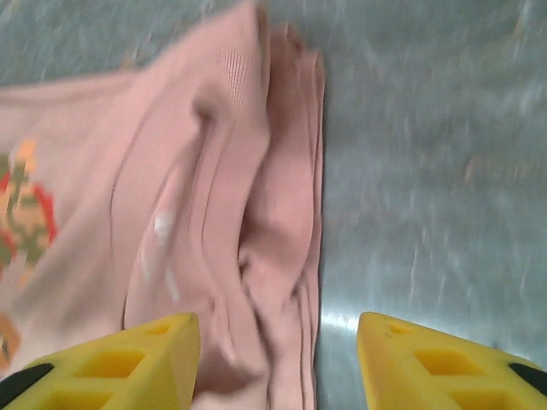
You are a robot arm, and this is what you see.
Q1. How much further along its pointing direction must the tool tip go to reach the level of the shirt @ <213, 214> (inches)?
A1. Roughly 2.7 inches.

Q2. Do we move right or left to line up with the shirt @ <213, 214>?
A2. Left.

